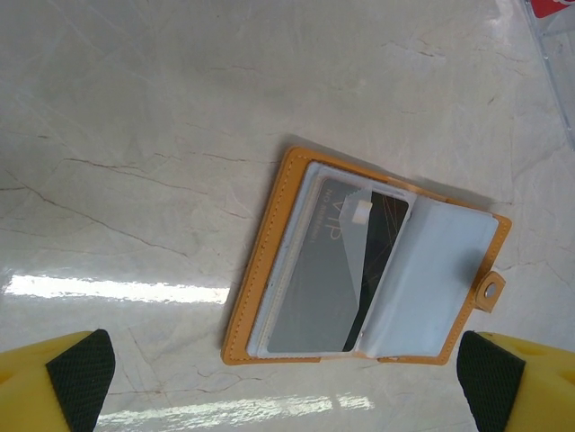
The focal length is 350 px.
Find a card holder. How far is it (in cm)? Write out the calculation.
Position in the image: (368, 265)
Opposite edges: (342, 356), (400, 181)
Span in pixels = sqrt((400 - 342)^2 + (356 - 181)^2) = 184 px
True span: about 9.7 cm
Distance = focal length * true span / span in pixels = 350 * 9.7 / 184 = 18.5 cm
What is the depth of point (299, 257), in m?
0.158
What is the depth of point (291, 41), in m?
0.135
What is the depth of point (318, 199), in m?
0.152
